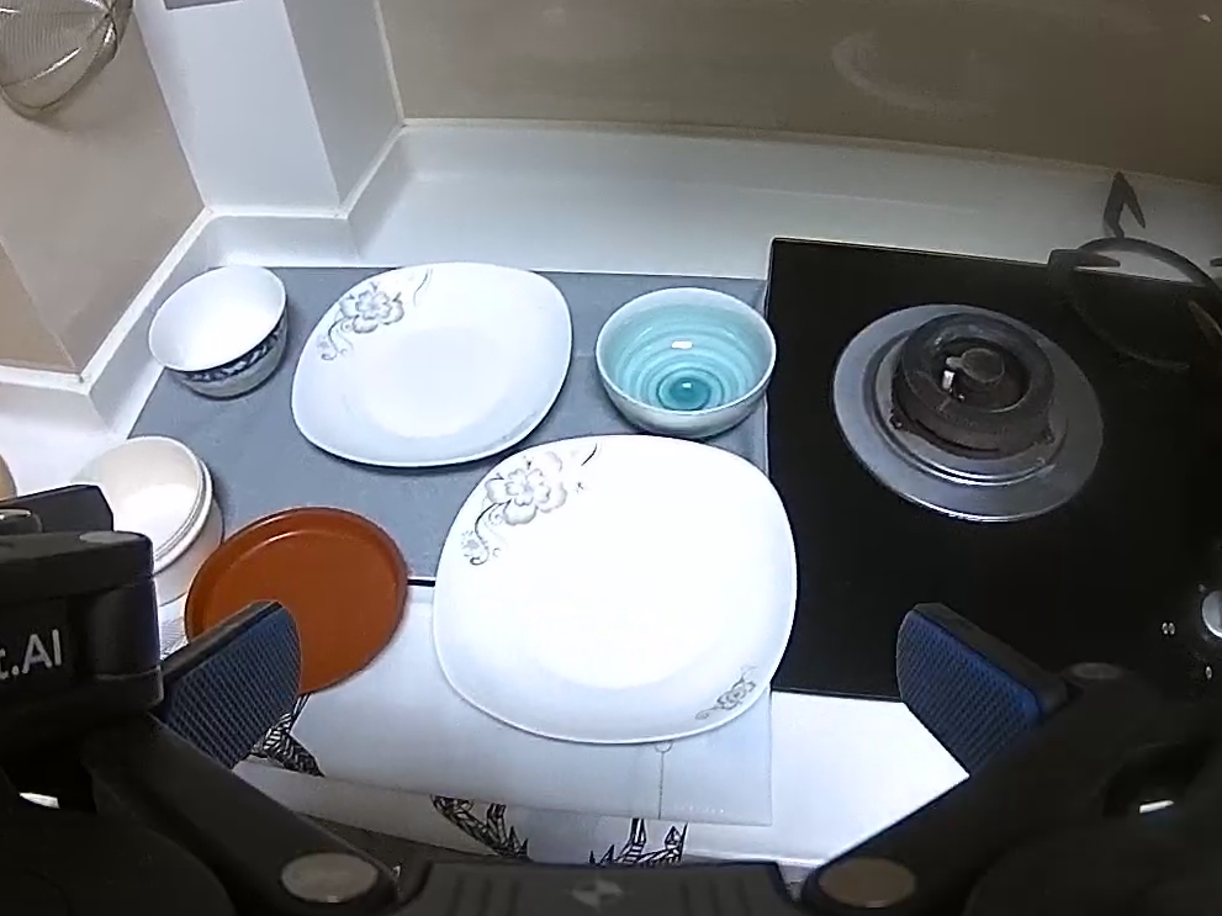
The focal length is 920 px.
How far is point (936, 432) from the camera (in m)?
0.587
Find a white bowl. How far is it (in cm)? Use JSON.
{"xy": [217, 331], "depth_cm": 66.8}
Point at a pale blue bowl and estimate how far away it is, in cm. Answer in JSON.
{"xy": [683, 359], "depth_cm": 66.9}
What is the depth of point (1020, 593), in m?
0.524
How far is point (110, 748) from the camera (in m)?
0.073
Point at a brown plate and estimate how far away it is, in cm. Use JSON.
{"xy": [334, 570], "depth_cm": 57.3}
